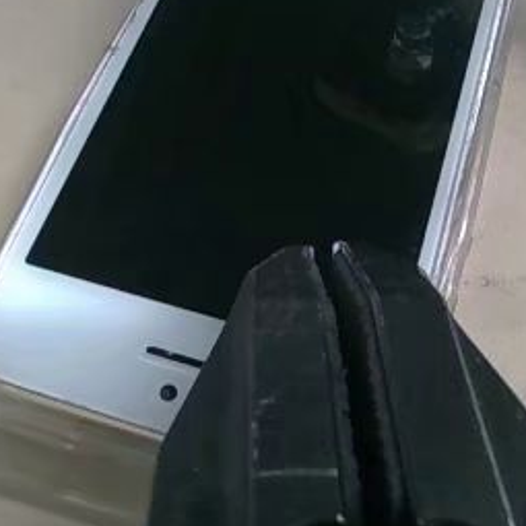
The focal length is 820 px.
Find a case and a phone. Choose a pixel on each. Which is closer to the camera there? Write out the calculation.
Case: pixel (89, 463), depth ~ 10.1 cm
Phone: pixel (289, 91), depth ~ 12.6 cm
Compare the depths: 10.1 < 12.6
Closer to the camera: case
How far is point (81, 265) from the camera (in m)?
0.11
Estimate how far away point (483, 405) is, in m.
0.07
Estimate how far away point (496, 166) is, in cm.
12.5
